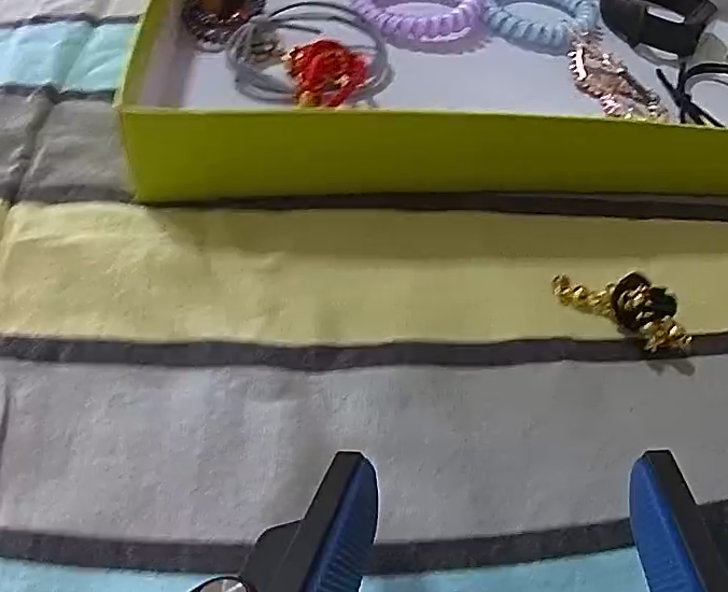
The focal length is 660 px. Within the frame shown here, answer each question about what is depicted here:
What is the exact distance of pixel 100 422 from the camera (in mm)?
151

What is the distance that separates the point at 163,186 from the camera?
0.185m

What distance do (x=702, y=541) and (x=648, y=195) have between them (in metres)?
0.150

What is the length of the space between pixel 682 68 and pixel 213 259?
0.207 m

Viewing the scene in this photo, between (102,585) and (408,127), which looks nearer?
(102,585)

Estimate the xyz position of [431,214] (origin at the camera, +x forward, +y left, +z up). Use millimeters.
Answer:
(194, -20, 24)

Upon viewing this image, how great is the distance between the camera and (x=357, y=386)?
16.0 centimetres

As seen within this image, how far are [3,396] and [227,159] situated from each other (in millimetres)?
88

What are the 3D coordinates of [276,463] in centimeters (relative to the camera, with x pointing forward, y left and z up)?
(14.8, 2.1, -3.8)

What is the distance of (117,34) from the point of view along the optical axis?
24.3cm

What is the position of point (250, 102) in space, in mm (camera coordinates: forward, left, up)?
(217, 40, 65)

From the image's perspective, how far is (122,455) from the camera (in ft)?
0.481

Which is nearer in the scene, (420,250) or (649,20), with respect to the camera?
(420,250)

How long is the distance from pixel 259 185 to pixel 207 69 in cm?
7.0

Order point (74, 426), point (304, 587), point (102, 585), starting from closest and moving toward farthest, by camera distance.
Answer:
1. point (304, 587)
2. point (102, 585)
3. point (74, 426)

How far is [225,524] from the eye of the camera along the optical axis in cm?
13.9

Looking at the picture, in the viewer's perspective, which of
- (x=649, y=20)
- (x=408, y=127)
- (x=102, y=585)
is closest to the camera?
(x=102, y=585)

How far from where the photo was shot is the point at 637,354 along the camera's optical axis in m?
0.169

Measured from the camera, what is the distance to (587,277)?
0.184 m

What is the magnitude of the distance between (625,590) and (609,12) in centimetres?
23.8

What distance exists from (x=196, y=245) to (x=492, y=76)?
0.126 m

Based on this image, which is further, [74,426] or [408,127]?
[408,127]

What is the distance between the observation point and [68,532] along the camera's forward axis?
134mm
